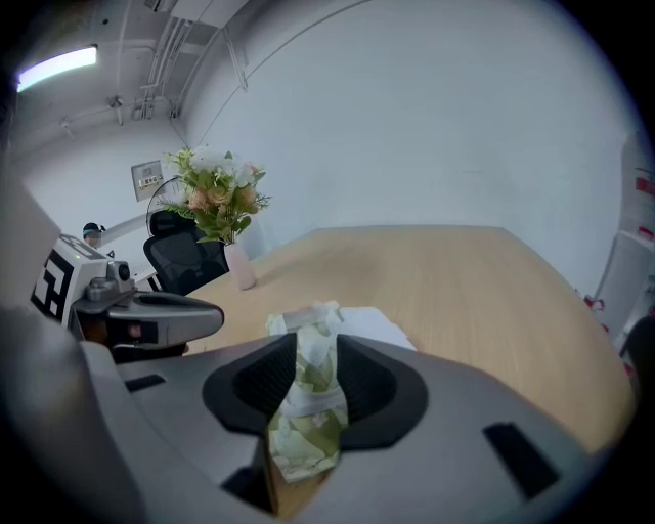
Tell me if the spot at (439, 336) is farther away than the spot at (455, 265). No.
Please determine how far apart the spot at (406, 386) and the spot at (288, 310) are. 26.0 centimeters.
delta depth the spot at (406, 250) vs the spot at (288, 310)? 13.2 centimeters.
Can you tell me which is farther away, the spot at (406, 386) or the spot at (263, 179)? The spot at (263, 179).
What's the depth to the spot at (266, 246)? 137.7 centimeters.
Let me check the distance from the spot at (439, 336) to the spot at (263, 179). 130.9 centimeters.
